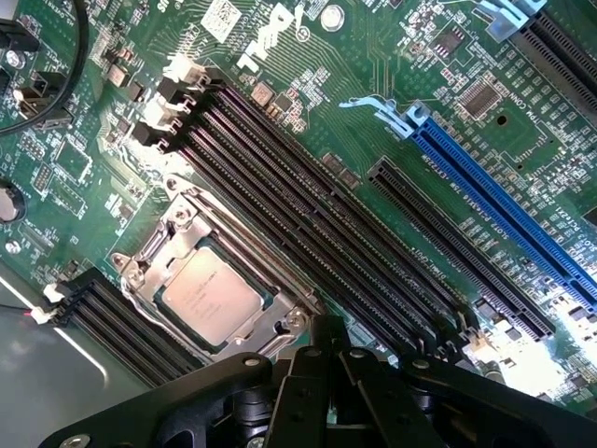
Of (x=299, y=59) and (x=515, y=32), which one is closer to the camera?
(x=515, y=32)

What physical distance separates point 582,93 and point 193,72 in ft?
0.409

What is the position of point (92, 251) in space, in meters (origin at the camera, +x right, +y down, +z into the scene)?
(-0.109, 0.012, 0.193)

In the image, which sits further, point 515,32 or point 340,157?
point 340,157

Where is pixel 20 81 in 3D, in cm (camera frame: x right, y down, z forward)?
(-12.8, -6.8, 16.8)

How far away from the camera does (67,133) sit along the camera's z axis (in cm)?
17.1

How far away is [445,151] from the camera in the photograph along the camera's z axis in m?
0.125

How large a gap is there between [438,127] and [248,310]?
4.37 inches

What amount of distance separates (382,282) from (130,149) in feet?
0.413

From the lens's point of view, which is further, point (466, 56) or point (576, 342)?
point (576, 342)

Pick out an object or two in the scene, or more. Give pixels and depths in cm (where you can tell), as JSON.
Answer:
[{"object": "cpu", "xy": [208, 297], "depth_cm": 17.3}, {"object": "green motherboard", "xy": [374, 113]}]

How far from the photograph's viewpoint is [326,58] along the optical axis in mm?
132

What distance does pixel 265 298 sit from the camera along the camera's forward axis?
16.7 centimetres

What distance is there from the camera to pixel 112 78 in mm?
153

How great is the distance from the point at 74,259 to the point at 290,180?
5.31 inches

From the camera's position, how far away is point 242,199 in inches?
6.02

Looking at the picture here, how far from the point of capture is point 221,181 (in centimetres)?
15.3

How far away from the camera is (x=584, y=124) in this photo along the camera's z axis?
0.391 feet
